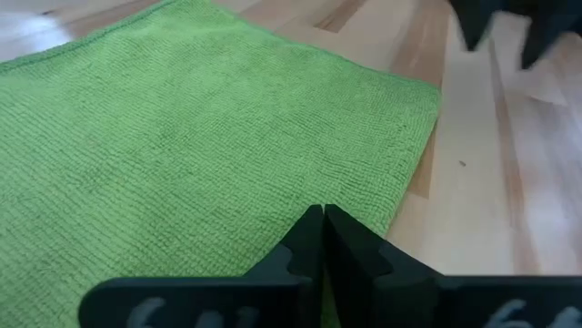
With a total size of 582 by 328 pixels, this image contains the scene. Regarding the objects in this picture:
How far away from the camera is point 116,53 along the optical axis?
0.534ft

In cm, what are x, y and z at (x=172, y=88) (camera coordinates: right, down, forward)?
(-6.2, -4.0, 15.0)

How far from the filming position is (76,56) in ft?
0.515

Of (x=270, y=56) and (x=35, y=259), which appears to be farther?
(x=270, y=56)

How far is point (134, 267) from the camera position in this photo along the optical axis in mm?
93

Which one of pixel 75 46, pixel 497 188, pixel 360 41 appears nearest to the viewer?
pixel 497 188

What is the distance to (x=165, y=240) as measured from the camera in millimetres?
99

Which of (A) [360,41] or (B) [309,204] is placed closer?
(B) [309,204]

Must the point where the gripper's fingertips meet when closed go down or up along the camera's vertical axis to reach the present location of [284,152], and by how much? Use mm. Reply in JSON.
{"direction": "up", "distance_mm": 25}

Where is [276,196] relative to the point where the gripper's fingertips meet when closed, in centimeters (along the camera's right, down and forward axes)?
(-1.7, -0.8, 0.4)

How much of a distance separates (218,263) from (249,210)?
21 millimetres

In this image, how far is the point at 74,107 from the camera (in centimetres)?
13.3

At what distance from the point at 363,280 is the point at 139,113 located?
4.85 inches

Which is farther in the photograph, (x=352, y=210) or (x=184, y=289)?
(x=352, y=210)

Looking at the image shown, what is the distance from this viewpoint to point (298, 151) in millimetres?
131

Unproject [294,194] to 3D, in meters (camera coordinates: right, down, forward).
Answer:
(0.000, 0.011, 0.115)

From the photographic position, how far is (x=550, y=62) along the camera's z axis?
0.699ft

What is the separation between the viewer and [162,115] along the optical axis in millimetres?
137

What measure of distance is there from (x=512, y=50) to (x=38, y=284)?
0.996 feet

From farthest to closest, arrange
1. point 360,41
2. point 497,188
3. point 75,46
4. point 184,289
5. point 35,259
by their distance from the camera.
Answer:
point 360,41 > point 75,46 > point 497,188 > point 35,259 > point 184,289

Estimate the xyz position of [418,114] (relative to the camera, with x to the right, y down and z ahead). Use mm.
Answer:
(63, -26, 148)

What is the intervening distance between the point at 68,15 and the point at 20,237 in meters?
0.168

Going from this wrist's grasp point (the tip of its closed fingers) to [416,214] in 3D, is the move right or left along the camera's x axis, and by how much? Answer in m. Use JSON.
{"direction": "right", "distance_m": 0.034}

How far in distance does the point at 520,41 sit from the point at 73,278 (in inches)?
12.56

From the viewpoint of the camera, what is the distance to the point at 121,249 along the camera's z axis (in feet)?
0.313

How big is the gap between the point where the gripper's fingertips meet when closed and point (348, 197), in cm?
1.5

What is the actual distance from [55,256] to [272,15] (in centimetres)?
20.3
